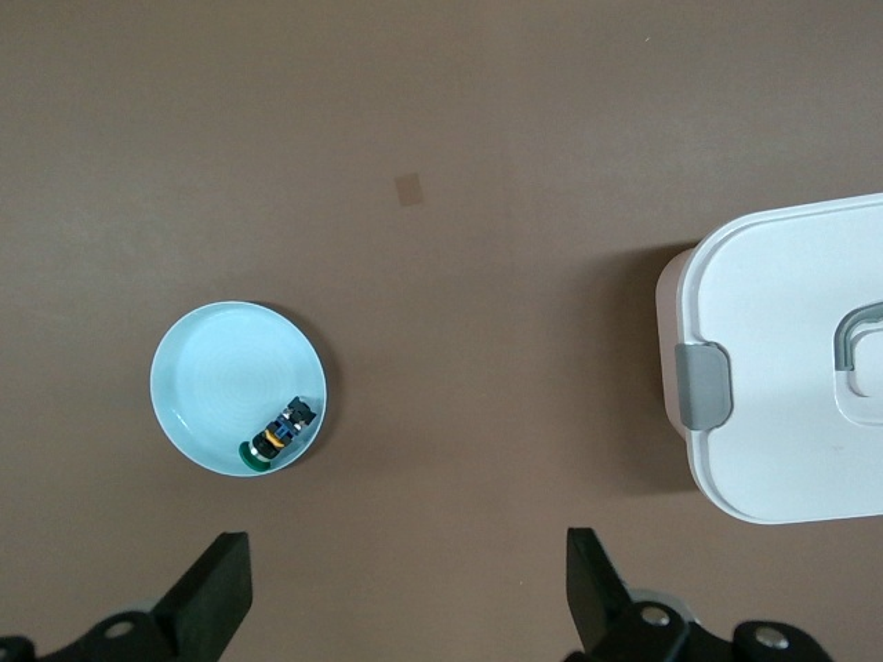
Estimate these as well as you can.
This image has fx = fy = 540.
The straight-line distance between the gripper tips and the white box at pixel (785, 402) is 33.9 cm.
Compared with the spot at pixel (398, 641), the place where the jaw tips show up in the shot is higher.
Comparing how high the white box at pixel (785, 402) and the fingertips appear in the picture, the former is higher.
